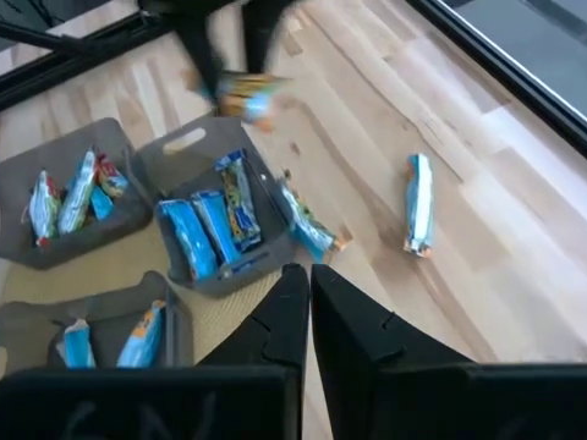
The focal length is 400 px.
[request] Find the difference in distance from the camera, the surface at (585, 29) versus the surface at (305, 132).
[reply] 1121 millimetres
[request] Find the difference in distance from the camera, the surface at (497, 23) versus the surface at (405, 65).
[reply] 1200 millimetres
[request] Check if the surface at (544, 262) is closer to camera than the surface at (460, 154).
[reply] Yes
